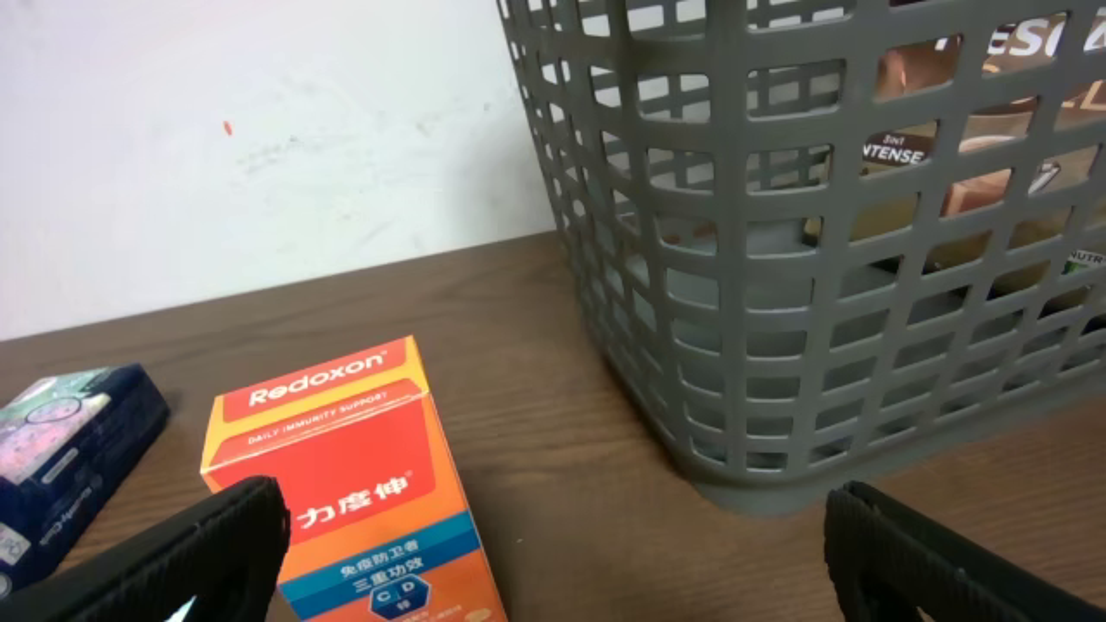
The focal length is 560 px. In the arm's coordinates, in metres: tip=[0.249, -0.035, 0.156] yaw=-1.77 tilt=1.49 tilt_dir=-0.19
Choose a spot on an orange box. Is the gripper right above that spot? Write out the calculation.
Orange box: at (332, 429)
Going straight down, the gripper lands: below the picture
Error right in the picture: about -0.071 m
Error up in the picture: about 0.062 m
Picture right, in the arm's axes = (cos(yaw), sin(yaw)) = (cos(-1.77), sin(-1.77)) = (-0.198, -0.980)
Picture up, in the arm's axes = (-sin(yaw), cos(yaw)) = (0.980, -0.198)
Move = error right * picture right + error up * picture up = -0.071 * (-0.198, -0.980) + 0.062 * (0.980, -0.198) = (0.075, 0.057) m
New position = tip + move = (0.249, -0.035) + (0.075, 0.057) = (0.324, 0.022) m
Length of the move = sqrt(0.075^2 + 0.057^2) = 0.094 m
Lined up (within 0.02 m)? 0.094 >= 0.02, so no
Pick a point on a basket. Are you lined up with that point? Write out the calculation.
Basket: at (892, 182)
Going straight down, the gripper lands: below the picture
Error right in the picture: about 0.104 m
Error up in the picture: about 0.101 m
Picture right, in the arm's axes = (cos(yaw), sin(yaw)) = (cos(-1.77), sin(-1.77)) = (-0.198, -0.980)
Picture up, in the arm's axes = (-sin(yaw), cos(yaw)) = (0.980, -0.198)
Move = error right * picture right + error up * picture up = 0.104 * (-0.198, -0.980) + 0.101 * (0.980, -0.198) = (0.078, -0.122) m
New position = tip + move = (0.249, -0.035) + (0.078, -0.122) = (0.327, -0.157) m
Length of the move = sqrt(0.078^2 + (-0.122)^2) = 0.145 m
Lined up (within 0.02 m)? 0.145 >= 0.02, so no
